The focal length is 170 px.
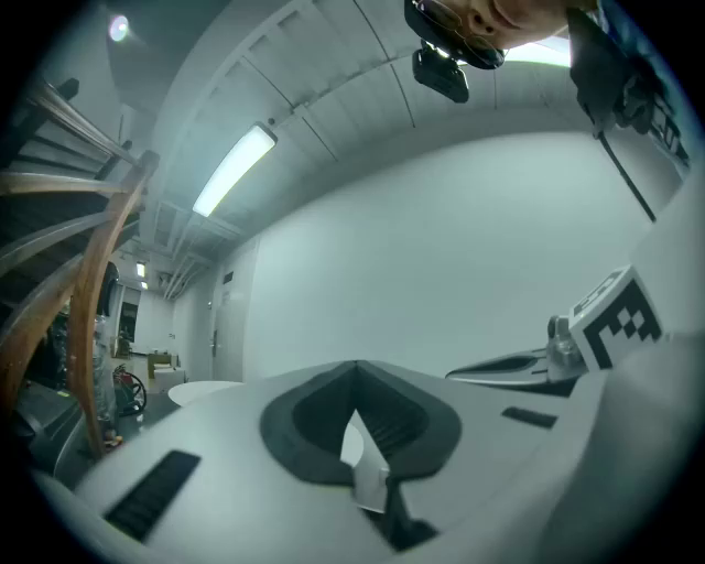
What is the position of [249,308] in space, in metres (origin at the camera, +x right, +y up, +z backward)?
(-0.861, -0.219, -1.255)

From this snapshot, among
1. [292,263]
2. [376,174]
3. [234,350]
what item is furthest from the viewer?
[234,350]

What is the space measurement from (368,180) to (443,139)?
0.55 metres

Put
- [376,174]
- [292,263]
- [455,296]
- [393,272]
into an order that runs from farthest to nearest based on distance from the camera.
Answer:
[292,263] → [376,174] → [393,272] → [455,296]

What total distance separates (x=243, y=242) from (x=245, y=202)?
0.45 meters

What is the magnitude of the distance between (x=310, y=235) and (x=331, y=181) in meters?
0.47

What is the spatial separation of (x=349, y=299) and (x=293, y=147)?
1.24 meters

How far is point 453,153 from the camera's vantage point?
2.341 ft

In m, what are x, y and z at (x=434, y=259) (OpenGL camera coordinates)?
(0.348, 0.099, -0.660)

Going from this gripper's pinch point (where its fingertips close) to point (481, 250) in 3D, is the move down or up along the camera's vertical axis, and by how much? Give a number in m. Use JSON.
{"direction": "up", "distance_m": 0.184}

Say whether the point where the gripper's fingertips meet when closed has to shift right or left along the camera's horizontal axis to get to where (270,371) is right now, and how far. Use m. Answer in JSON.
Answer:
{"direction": "left", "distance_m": 0.553}

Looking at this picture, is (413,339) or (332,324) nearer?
(413,339)

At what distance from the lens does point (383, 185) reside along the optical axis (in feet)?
2.92

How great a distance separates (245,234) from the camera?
168.4 cm

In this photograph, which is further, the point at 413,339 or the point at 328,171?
the point at 328,171

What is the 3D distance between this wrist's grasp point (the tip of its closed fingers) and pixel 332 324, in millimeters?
743

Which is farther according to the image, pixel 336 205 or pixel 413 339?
pixel 336 205

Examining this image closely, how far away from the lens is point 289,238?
1204 millimetres

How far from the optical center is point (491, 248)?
0.55 meters

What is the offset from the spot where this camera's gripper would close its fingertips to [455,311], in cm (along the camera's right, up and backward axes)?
(38.5, -5.5, -46.2)

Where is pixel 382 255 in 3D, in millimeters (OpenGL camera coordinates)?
(145, 134, -786)

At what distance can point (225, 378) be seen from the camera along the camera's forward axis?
1.29 meters

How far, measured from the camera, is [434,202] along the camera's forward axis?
0.72 metres

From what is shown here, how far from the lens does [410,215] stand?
2.507 feet

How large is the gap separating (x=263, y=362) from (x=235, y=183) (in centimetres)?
132.8

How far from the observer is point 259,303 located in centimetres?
119.4

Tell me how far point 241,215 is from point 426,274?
2.06 m
